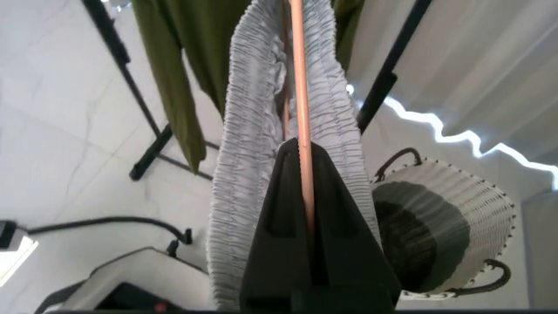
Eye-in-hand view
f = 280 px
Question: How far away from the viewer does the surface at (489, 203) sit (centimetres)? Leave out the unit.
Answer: 79.7

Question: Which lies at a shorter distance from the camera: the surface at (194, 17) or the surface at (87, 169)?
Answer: surface at (194, 17)

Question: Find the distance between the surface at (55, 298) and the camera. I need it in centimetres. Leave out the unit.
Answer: 73.1

